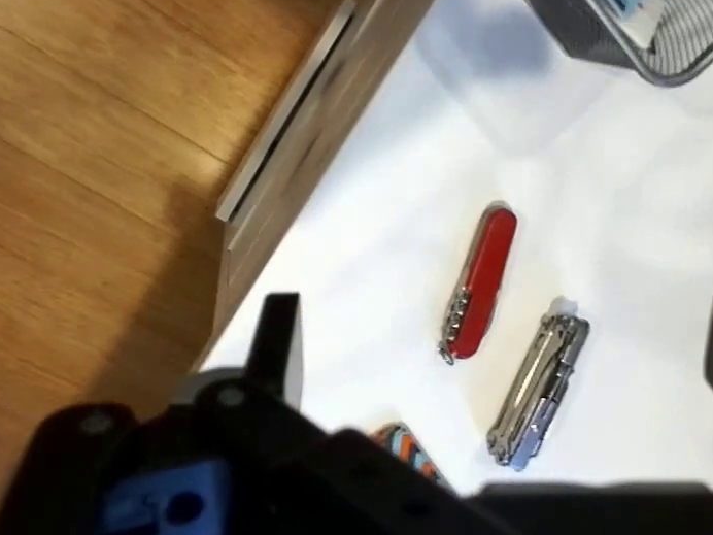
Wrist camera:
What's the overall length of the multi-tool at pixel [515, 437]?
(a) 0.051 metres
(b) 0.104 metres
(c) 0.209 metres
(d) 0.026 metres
(b)
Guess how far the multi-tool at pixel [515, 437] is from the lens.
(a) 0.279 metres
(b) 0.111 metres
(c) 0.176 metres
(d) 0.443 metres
(d)
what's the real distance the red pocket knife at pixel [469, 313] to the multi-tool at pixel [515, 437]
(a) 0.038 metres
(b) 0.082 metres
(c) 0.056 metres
(b)
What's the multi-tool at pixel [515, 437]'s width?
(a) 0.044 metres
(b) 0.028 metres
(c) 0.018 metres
(b)
